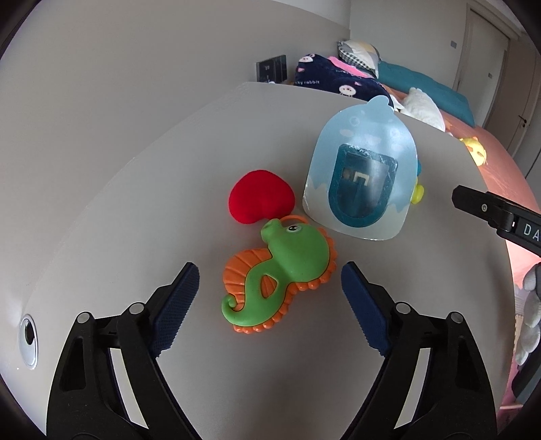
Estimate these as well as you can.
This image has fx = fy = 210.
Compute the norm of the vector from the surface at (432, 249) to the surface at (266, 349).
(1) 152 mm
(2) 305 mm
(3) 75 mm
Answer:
1
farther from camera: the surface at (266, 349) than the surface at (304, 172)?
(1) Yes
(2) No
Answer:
2
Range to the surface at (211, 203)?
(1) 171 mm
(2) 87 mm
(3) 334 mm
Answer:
1
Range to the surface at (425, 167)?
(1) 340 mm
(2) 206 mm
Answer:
2
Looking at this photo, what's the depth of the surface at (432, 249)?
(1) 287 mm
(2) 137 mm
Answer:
2
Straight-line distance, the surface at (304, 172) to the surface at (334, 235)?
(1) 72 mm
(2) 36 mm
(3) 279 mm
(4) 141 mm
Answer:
1
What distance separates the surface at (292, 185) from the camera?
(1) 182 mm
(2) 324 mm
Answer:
1
